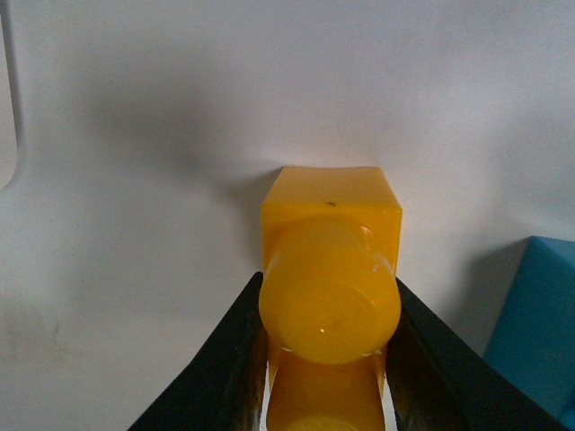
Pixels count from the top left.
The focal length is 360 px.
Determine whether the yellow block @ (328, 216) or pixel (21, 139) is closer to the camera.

the yellow block @ (328, 216)

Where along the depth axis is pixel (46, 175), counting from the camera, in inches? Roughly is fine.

approx. 6in

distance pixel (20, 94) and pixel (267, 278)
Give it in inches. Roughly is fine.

approx. 5in

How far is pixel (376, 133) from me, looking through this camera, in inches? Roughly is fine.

approx. 5in

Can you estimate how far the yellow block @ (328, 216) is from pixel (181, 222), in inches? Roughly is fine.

approx. 3in

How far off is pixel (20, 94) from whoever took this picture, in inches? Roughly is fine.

approx. 5in

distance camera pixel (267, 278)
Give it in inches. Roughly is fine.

approx. 3in

